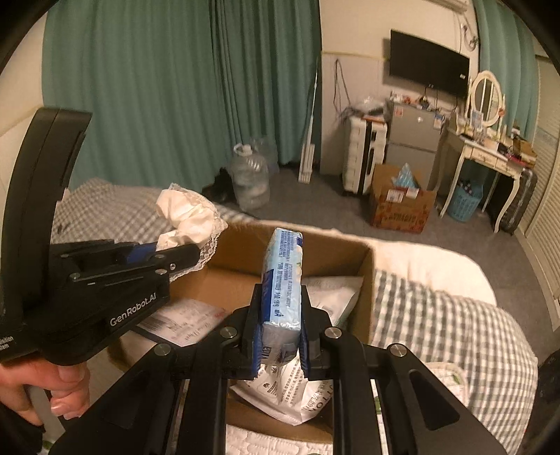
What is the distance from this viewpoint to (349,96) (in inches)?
56.92

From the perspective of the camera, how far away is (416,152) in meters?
1.232

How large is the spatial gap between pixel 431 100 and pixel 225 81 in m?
1.818

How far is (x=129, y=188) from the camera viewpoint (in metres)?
0.584

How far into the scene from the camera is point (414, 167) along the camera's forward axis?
130.5cm

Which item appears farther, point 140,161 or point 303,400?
point 140,161

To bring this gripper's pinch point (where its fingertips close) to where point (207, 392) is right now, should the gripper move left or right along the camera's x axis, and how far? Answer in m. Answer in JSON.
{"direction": "left", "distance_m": 0.021}

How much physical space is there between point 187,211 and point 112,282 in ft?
0.281

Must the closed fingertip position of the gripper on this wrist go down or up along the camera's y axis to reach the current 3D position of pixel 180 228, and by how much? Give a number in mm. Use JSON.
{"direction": "up", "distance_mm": 41}

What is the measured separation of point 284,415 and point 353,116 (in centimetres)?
158.9

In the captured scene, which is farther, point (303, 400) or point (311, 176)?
point (311, 176)

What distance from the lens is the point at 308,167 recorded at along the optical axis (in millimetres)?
1854

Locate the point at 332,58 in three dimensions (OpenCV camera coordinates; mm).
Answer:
(429, -1429, 1278)

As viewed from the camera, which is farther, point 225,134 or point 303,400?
point 225,134

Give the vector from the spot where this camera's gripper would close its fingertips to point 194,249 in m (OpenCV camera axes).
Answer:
(-0.063, -0.025, 0.019)

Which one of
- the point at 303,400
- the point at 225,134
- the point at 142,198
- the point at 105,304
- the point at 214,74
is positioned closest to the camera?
the point at 105,304

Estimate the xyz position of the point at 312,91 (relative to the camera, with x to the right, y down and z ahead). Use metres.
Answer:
(0.285, -1.243, 1.561)

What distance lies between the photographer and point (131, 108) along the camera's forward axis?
86.6 centimetres

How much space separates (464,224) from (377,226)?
917mm

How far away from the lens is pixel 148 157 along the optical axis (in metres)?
1.121

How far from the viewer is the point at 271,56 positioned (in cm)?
142.7

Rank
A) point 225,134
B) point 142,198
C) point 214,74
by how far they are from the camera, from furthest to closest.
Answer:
point 225,134
point 214,74
point 142,198

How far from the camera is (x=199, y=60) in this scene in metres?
1.237

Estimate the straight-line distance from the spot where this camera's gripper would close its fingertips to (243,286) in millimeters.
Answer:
169

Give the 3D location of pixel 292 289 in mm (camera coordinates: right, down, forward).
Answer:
(5, 24, 92)

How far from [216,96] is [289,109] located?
0.685m

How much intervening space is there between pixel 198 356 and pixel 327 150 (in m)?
1.998
